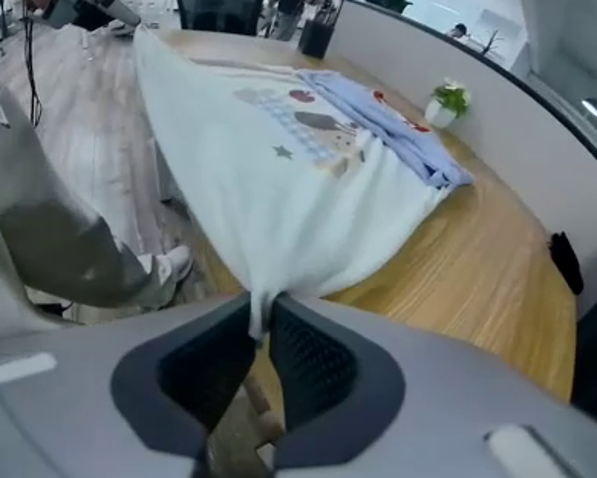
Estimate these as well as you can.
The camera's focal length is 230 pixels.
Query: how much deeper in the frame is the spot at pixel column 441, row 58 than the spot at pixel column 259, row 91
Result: 22.3 centimeters
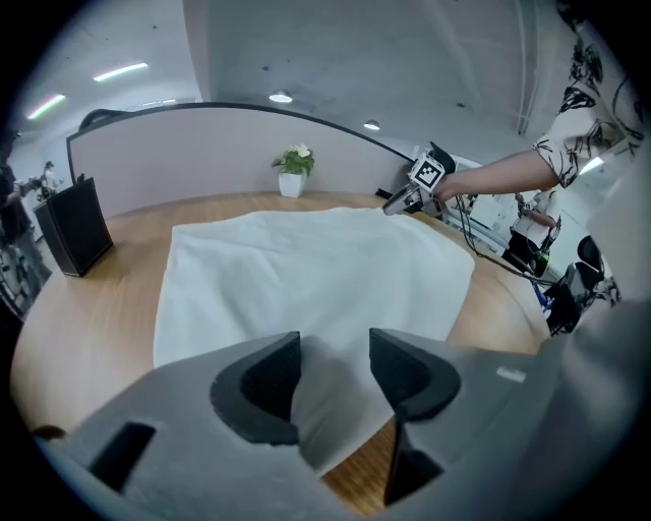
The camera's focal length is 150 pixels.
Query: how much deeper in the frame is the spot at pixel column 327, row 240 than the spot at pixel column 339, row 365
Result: 13.4 centimeters
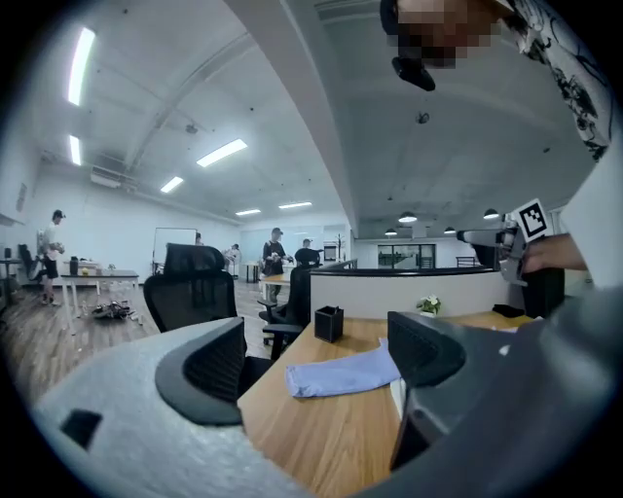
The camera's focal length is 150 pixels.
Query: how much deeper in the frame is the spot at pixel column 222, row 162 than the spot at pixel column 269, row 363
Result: 258.2 centimeters
